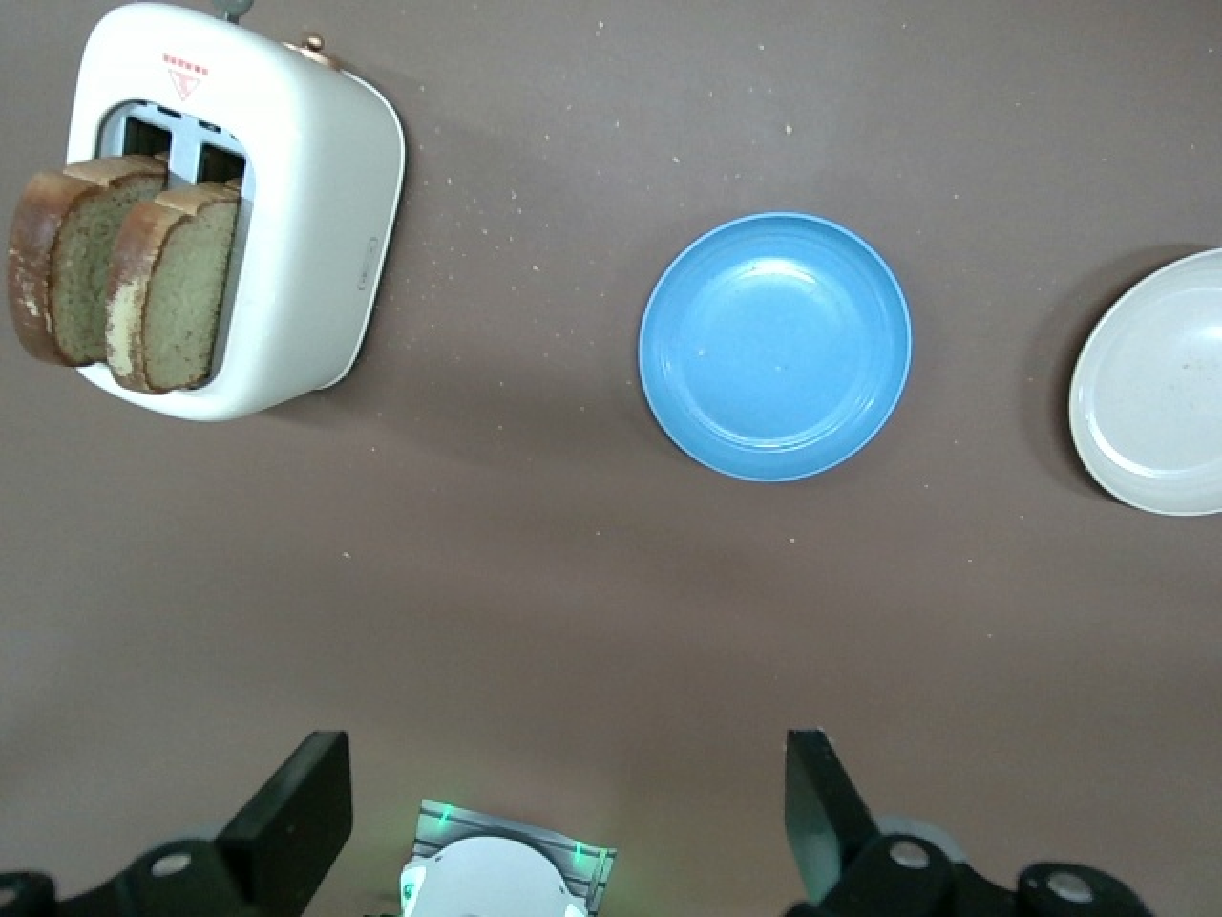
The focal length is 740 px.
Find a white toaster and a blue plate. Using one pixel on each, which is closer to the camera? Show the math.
White toaster: at (316, 211), depth ≈ 42.6 cm
Blue plate: at (776, 344), depth ≈ 55.9 cm
Depths: 42.6 < 55.9
Closer to the camera: white toaster
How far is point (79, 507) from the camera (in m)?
0.64
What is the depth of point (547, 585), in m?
0.64
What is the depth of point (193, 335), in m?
0.41
